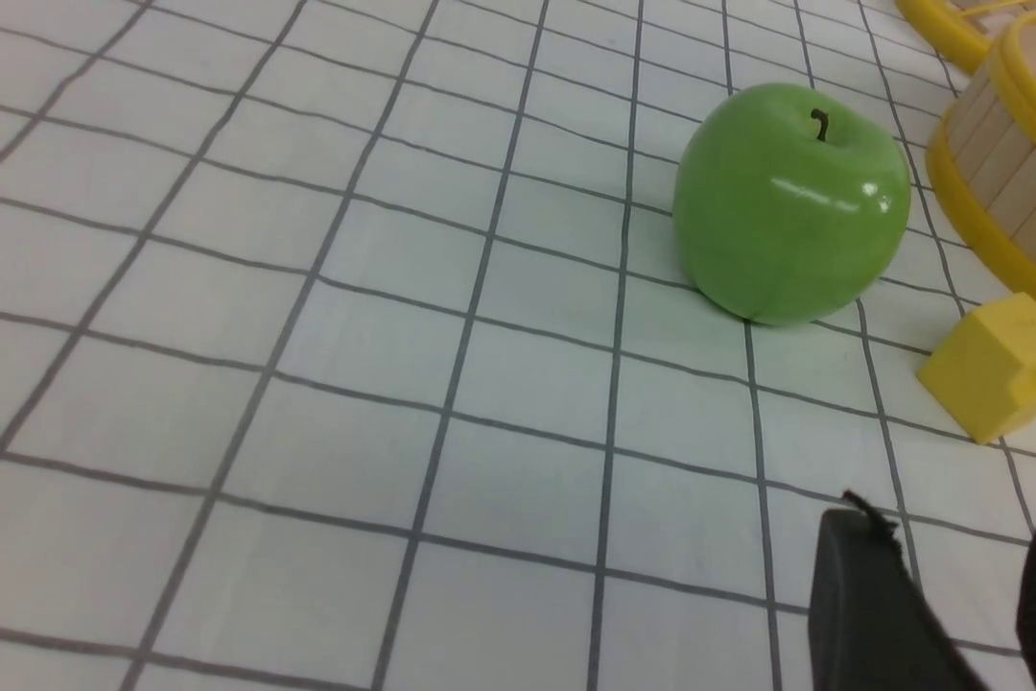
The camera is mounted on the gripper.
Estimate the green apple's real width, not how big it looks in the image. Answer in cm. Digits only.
7.6

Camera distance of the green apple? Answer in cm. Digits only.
26.3

